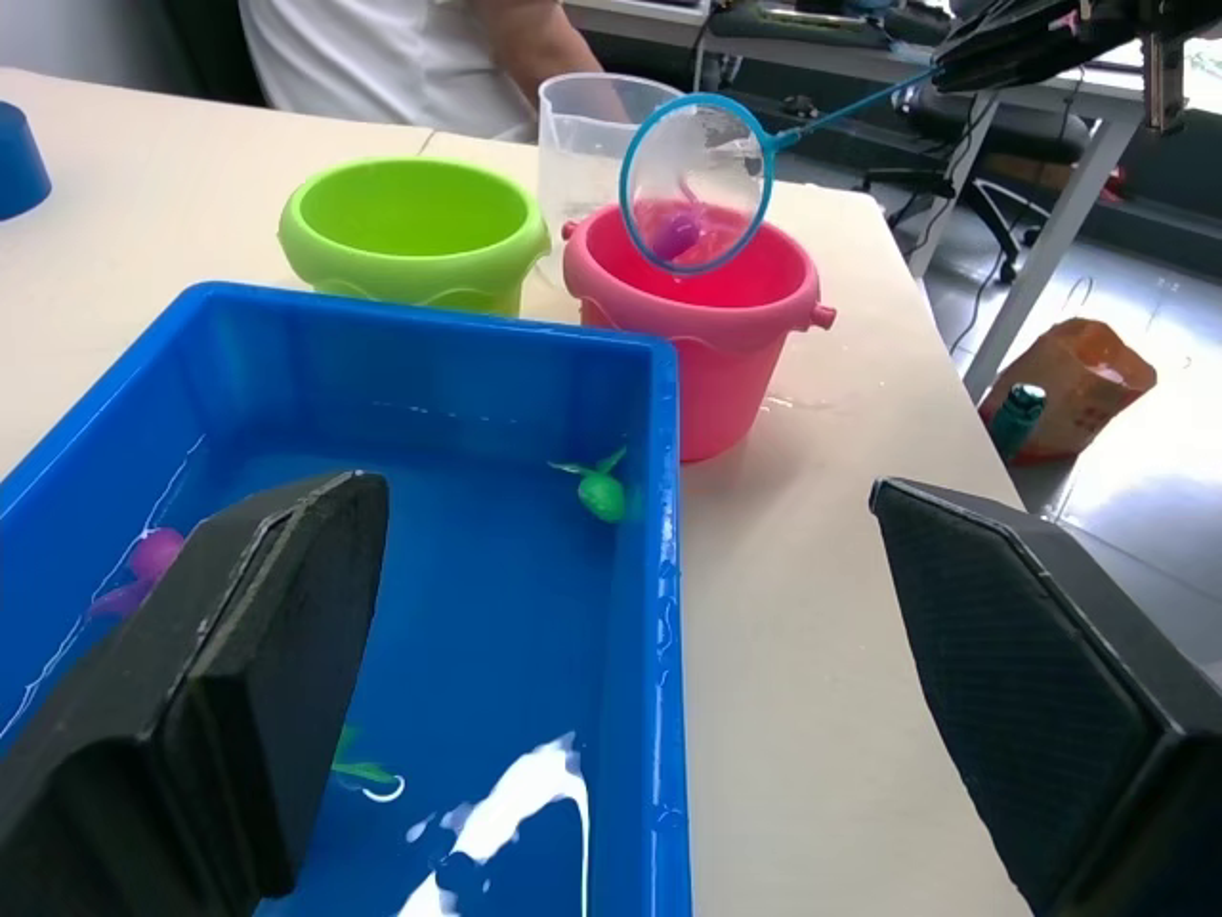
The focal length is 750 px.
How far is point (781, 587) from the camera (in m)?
0.326
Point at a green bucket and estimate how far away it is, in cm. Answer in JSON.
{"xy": [443, 234], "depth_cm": 39.4}
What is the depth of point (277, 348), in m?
0.308
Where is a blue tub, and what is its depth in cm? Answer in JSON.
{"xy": [520, 696], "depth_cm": 25.7}
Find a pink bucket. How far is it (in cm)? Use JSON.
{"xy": [728, 316], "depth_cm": 30.4}
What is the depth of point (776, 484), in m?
0.378
